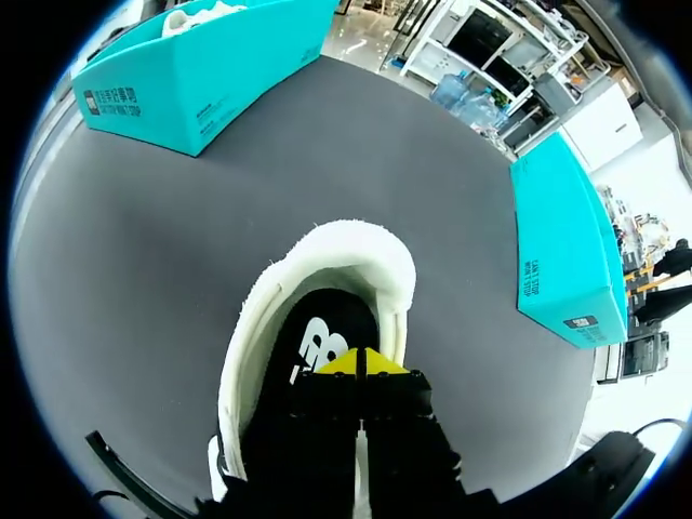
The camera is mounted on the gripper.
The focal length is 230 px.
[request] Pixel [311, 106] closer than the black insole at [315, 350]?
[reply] No.
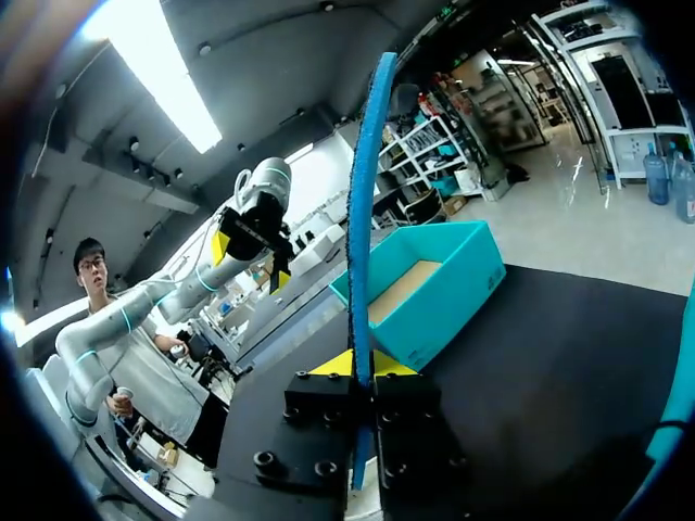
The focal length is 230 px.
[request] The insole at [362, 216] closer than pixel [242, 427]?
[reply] Yes.
